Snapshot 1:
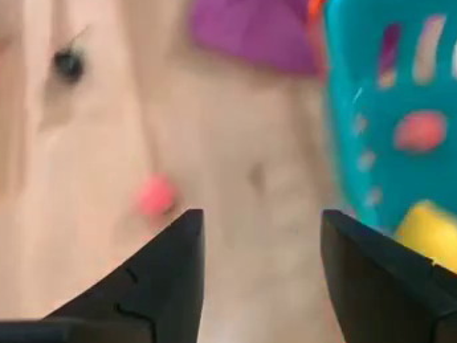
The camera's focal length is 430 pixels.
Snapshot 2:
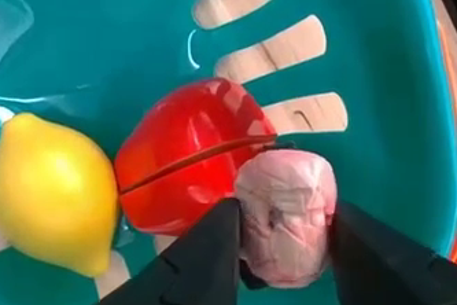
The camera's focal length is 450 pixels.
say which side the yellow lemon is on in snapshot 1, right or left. right
